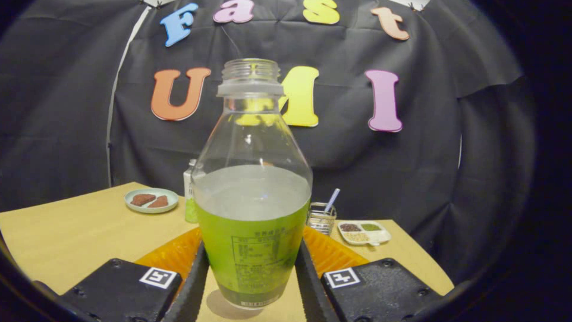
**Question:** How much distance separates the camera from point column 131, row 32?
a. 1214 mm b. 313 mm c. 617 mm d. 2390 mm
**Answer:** c

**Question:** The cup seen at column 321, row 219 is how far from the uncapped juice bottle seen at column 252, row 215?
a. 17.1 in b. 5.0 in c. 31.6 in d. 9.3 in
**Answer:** a

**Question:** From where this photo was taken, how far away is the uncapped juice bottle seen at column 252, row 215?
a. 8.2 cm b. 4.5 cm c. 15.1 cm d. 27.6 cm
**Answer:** a

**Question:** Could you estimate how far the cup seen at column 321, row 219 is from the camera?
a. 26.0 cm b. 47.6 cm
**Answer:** b

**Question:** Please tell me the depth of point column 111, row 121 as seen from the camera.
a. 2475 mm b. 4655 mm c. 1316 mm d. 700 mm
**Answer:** d

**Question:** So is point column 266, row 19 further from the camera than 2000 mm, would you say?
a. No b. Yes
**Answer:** a

